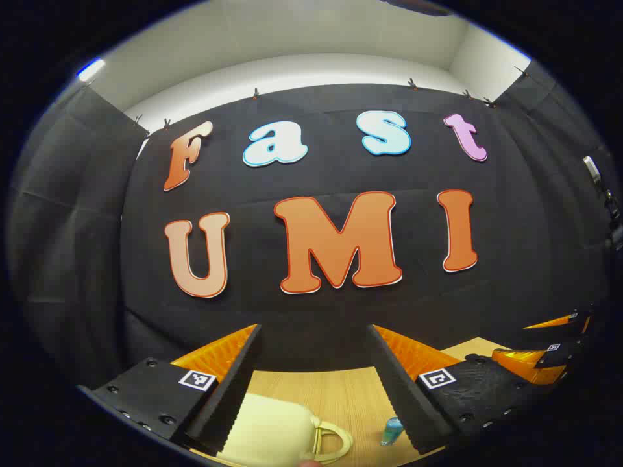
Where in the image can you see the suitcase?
(272, 431)

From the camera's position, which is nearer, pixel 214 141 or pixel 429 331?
pixel 429 331

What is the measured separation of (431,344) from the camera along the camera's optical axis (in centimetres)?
59.1

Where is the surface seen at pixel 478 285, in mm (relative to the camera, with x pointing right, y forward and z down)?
(658, 590, 228)

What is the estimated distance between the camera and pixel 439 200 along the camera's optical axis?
0.622 meters

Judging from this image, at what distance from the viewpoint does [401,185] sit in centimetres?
65.0

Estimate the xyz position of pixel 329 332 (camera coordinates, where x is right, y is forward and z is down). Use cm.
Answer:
(6.2, 62.1, 37.8)

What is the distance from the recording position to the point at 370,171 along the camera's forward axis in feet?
2.157

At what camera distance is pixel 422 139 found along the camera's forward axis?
2.181 feet

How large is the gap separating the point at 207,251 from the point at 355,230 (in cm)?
50.9

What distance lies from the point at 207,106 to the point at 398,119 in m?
0.918

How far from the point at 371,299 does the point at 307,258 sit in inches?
10.21

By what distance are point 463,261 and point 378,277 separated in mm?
348

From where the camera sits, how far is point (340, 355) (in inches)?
24.23

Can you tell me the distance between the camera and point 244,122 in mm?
689

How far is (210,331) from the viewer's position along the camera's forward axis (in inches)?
25.09
